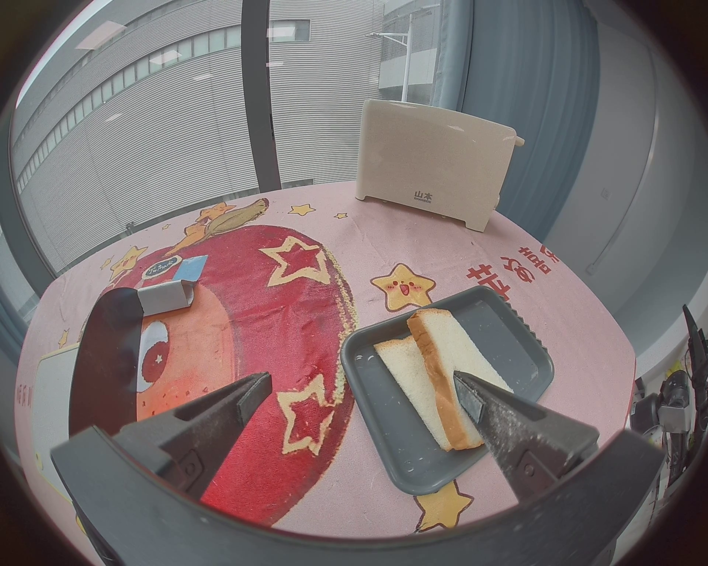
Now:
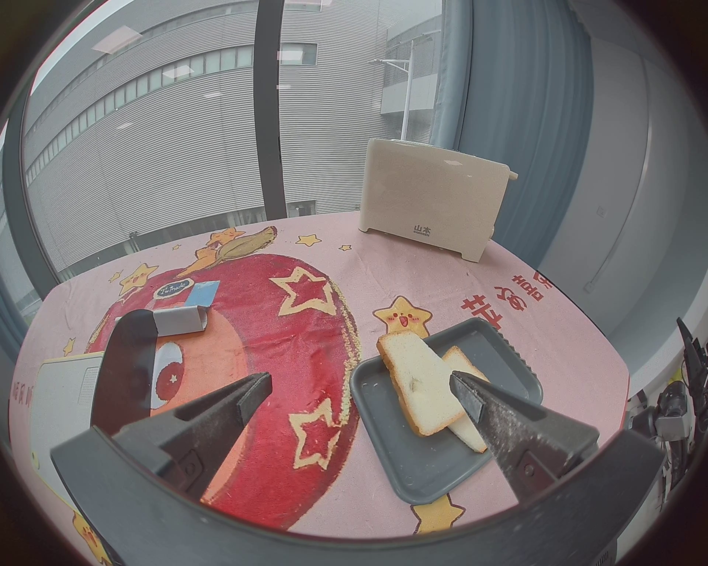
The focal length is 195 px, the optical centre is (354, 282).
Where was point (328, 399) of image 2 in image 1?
[320, 375]
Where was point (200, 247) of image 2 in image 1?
[189, 224]
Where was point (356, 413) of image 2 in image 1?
[351, 390]
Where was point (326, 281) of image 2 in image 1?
[320, 249]
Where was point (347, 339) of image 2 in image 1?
[342, 309]
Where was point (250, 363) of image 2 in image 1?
[237, 338]
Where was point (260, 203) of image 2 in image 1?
[255, 184]
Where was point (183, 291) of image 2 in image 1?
[171, 268]
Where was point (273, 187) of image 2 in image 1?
[266, 166]
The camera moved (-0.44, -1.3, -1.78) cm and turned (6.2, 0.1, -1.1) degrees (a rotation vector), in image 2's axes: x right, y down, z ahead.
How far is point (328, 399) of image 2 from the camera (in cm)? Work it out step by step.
Same point in image 1: (320, 375)
Lens distortion: too large to triangulate
Depth ~ 13.1 cm
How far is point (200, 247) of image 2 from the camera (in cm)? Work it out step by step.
Same point in image 1: (189, 224)
Lens distortion: too large to triangulate
Depth ~ 29.2 cm
